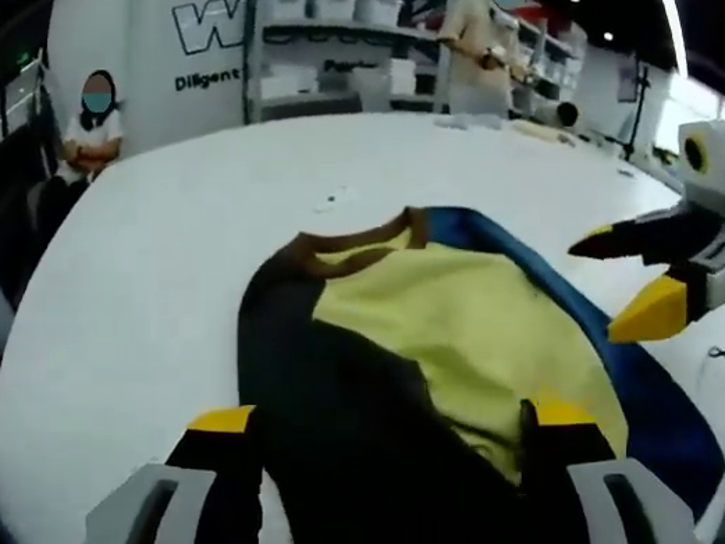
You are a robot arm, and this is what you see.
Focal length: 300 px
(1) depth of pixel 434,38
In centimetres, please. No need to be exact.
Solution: 178 centimetres.
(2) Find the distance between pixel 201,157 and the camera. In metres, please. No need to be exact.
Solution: 0.53 metres.
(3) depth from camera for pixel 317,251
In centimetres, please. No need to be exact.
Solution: 26 centimetres.
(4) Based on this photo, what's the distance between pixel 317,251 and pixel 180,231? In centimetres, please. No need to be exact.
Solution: 19 centimetres.
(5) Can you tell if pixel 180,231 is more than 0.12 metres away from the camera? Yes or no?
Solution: Yes.
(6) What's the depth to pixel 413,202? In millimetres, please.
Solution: 373 millimetres.
